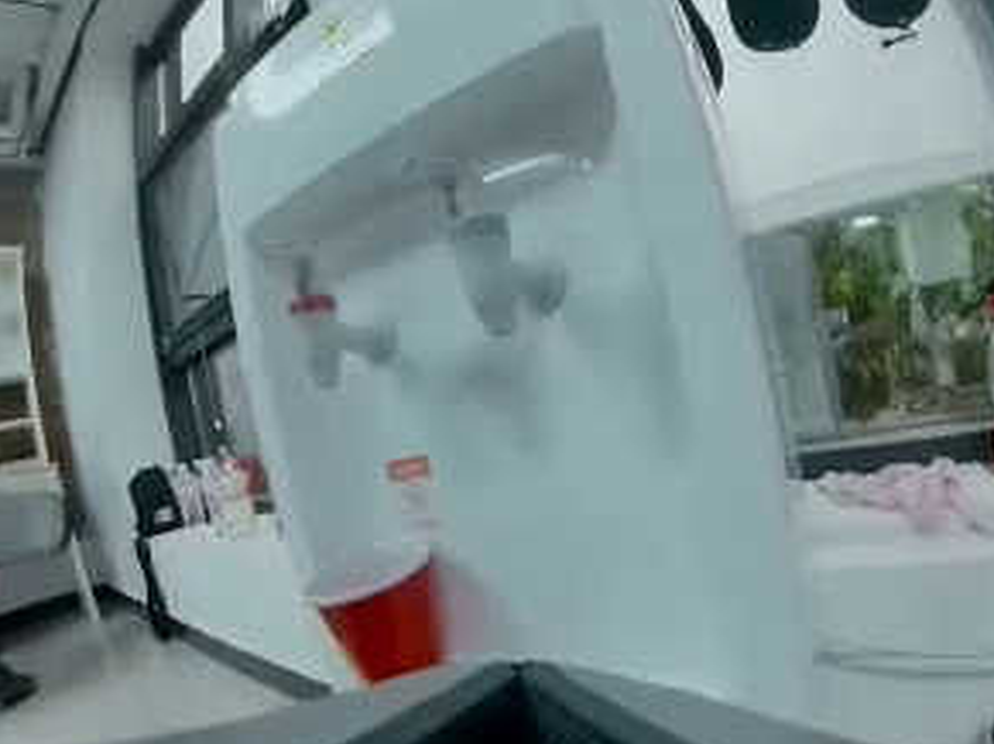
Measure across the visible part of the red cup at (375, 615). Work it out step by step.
Physical span ≈ 6.1 cm
Endpoints: (335, 629), (436, 596)
Apparent span = √((436 - 335)² + (629 - 596)²) = 106 px
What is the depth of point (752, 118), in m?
0.71
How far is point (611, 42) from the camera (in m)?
0.18
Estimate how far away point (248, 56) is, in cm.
131.3
